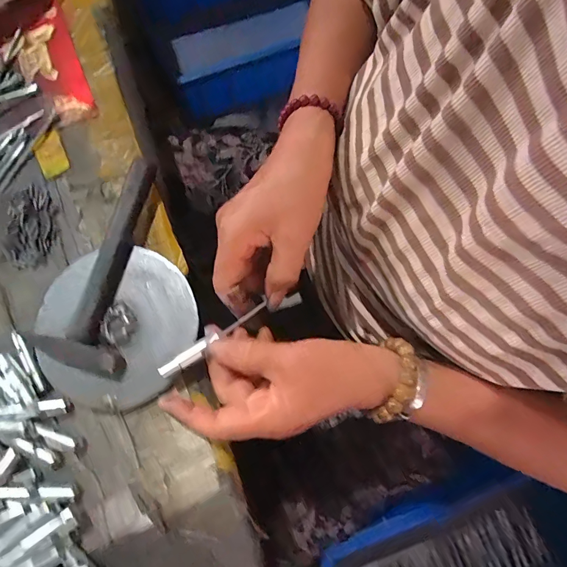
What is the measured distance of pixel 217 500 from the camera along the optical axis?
0.280 meters

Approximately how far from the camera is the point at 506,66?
0.182m

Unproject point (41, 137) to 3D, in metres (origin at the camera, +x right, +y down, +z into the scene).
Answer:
(-0.226, -0.136, 0.352)

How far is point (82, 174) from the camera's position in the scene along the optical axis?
0.341m

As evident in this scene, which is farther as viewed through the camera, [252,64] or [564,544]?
[252,64]

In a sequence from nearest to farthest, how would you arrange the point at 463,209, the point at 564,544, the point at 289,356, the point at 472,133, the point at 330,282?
the point at 472,133 < the point at 463,209 < the point at 289,356 < the point at 330,282 < the point at 564,544

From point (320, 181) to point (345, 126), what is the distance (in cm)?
5.7

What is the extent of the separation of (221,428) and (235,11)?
3.840 feet

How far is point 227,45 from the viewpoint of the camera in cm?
97.8

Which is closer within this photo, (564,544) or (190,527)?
(190,527)

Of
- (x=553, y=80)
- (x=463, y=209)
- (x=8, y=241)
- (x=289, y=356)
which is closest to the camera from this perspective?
(x=553, y=80)

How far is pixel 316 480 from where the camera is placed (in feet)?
1.466

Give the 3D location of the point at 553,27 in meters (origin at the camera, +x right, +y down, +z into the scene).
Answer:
(0.117, -0.111, 0.164)

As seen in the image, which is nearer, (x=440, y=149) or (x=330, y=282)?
(x=440, y=149)

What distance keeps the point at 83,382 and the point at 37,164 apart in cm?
20.9

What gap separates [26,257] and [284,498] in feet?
1.191

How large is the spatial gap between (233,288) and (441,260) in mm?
148

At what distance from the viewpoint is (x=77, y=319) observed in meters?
0.295

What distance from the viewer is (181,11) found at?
912 mm

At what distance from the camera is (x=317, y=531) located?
414 mm

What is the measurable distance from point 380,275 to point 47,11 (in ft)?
1.414

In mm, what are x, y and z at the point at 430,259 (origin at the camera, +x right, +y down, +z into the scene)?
(101, -17, 260)

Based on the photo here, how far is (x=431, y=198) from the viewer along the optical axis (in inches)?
9.69
